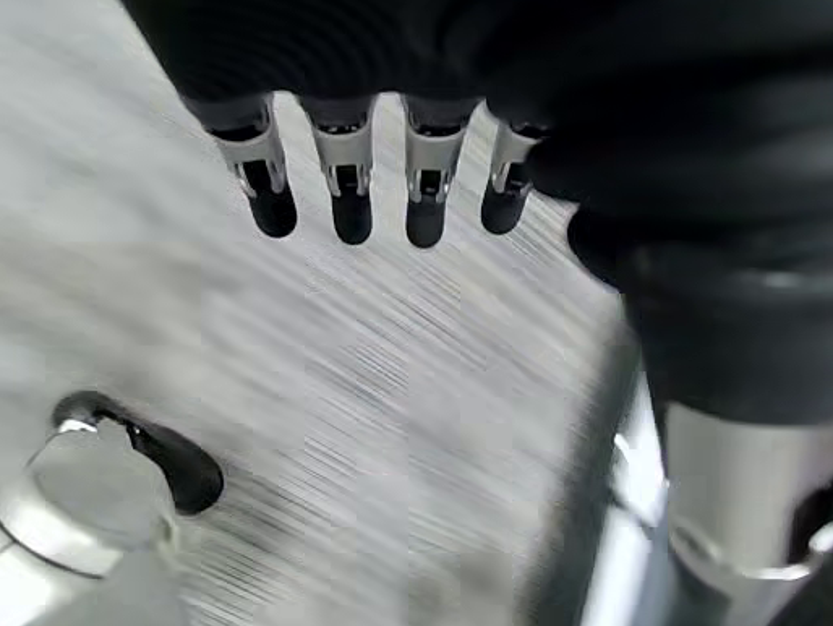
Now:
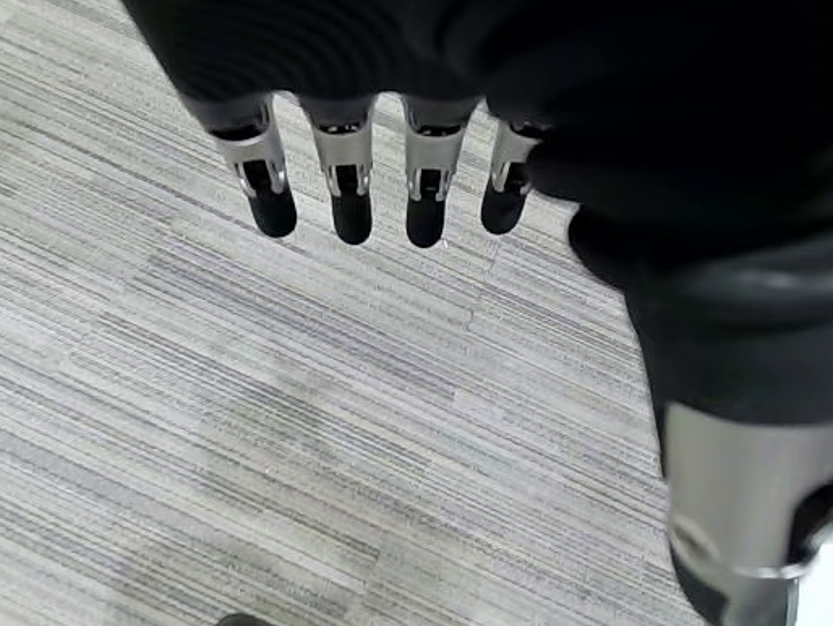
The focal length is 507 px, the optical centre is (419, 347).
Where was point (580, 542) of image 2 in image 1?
[440, 385]
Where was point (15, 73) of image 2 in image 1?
out of view
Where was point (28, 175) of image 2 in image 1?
out of view
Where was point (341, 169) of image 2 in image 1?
on the gripper
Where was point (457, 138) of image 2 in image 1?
on the gripper
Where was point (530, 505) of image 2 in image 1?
[403, 345]
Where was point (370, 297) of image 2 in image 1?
hidden
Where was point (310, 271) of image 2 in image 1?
hidden
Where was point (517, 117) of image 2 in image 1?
on the gripper
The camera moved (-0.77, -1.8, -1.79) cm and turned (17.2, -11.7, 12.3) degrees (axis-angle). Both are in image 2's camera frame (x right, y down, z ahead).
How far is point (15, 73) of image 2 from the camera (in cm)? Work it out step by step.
Same point in image 1: out of view, so can't triangulate
Depth by eye ~ 76.5 cm
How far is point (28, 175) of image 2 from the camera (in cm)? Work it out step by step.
Same point in image 1: out of view, so can't triangulate
Depth by eye ~ 69.7 cm
